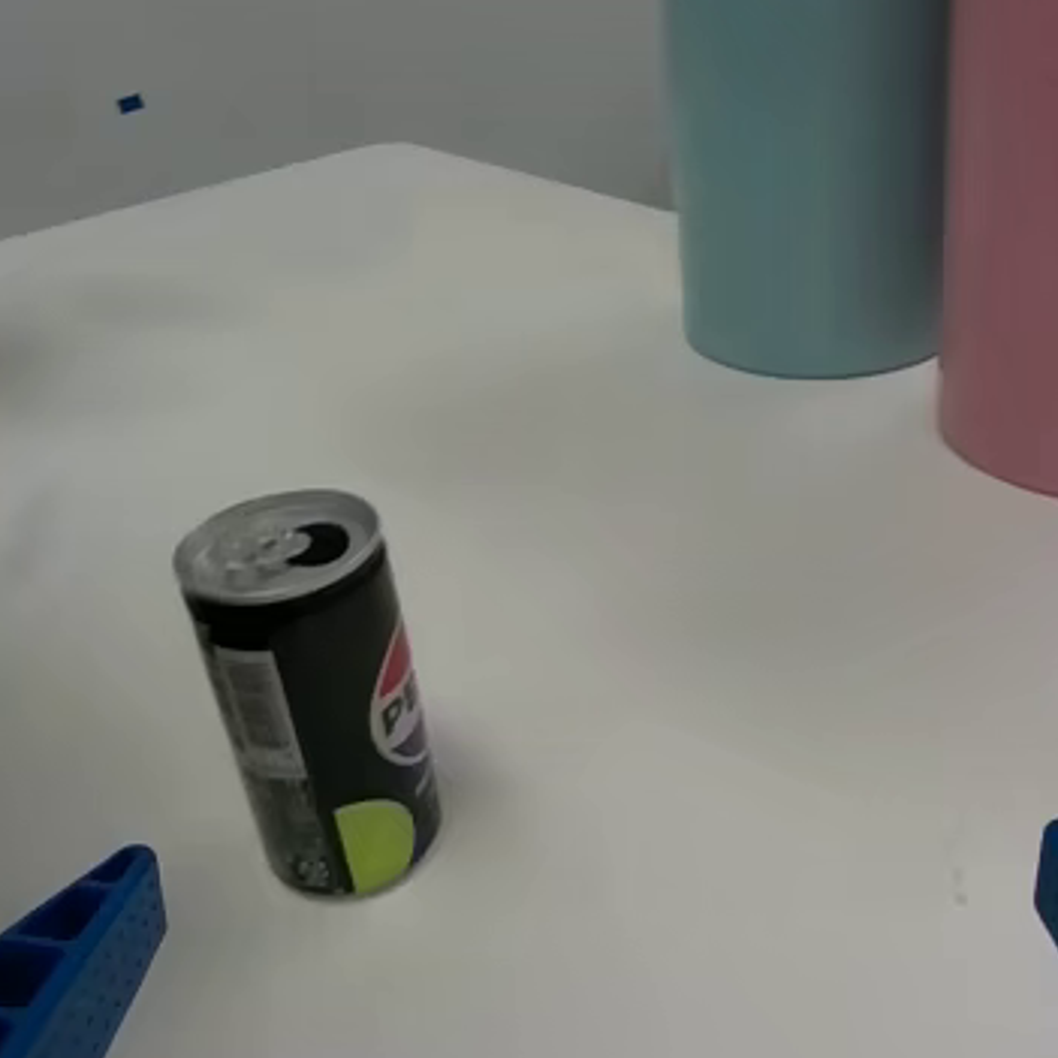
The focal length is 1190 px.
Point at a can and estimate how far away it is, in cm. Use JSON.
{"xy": [318, 694], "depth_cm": 29.4}
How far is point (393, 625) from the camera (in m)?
0.308
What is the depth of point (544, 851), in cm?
34.0
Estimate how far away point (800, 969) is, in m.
0.298
